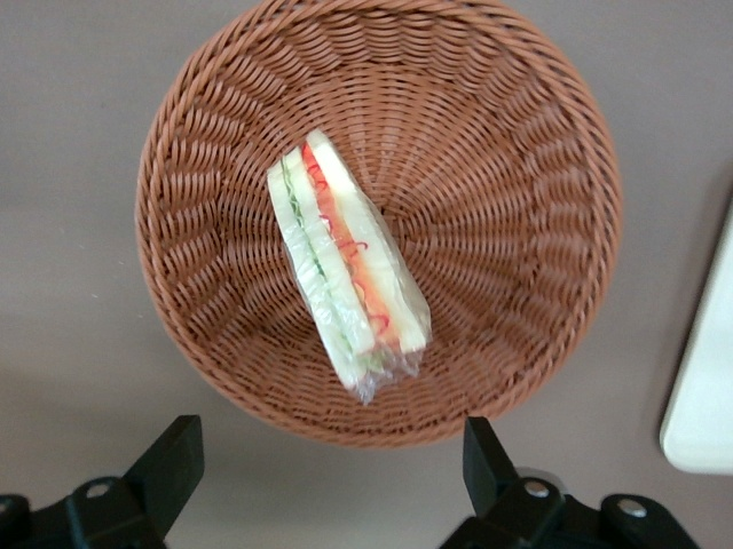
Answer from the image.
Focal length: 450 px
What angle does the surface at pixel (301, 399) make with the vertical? 30°
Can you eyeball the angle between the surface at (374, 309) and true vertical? 46°
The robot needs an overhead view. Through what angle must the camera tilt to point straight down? 18°
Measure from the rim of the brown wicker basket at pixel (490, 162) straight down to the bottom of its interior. 4.7 cm
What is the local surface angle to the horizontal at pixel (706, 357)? 3°
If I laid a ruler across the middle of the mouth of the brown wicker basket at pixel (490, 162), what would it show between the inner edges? 27.5 cm
